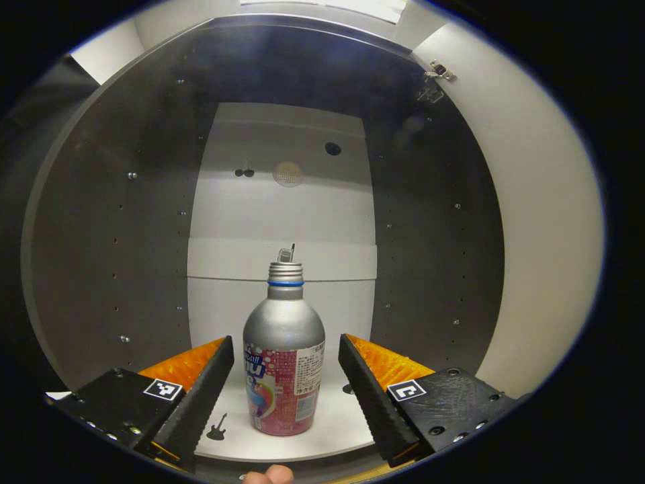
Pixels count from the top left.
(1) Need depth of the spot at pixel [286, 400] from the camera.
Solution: 10.9 cm from the camera.
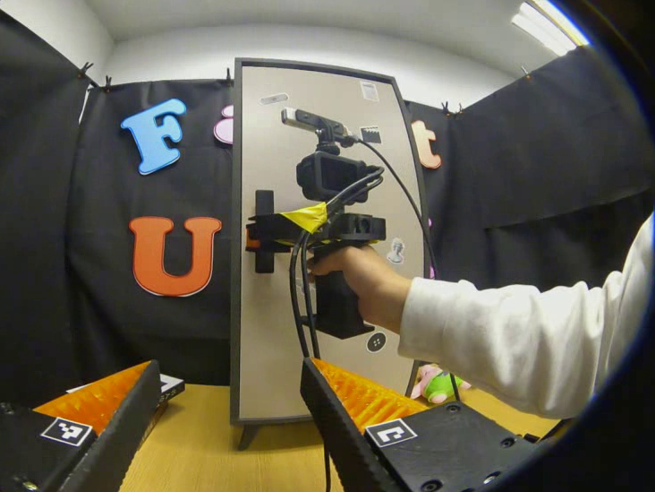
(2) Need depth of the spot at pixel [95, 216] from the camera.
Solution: 68.8 cm from the camera.
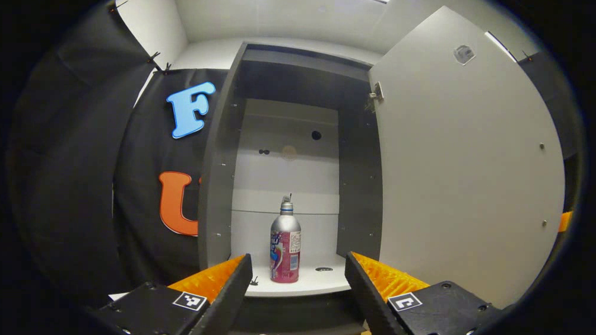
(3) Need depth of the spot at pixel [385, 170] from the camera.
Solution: 36.9 cm from the camera.
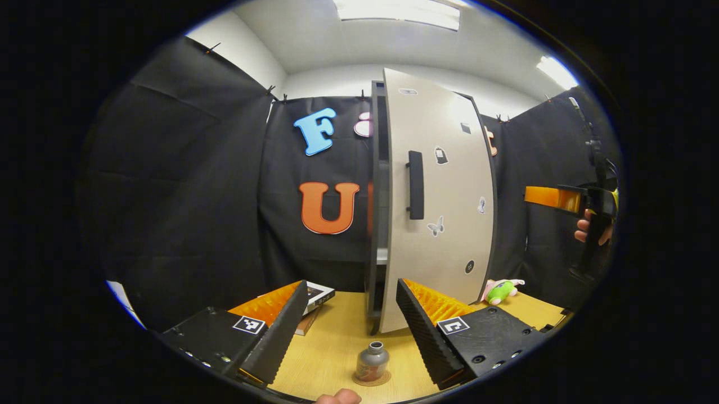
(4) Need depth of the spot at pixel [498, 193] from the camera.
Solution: 83.1 cm from the camera.
